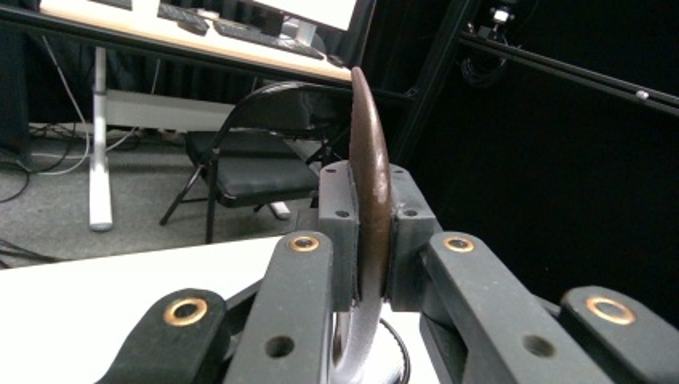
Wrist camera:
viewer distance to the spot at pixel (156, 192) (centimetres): 152.5
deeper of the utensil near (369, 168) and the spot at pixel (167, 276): spot at pixel (167, 276)
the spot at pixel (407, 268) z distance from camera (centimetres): 8.5
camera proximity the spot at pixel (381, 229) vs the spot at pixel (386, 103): spot at pixel (381, 229)
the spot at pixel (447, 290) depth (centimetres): 6.7
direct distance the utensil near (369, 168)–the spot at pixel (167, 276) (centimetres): 39.5
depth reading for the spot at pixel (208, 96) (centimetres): 169.1
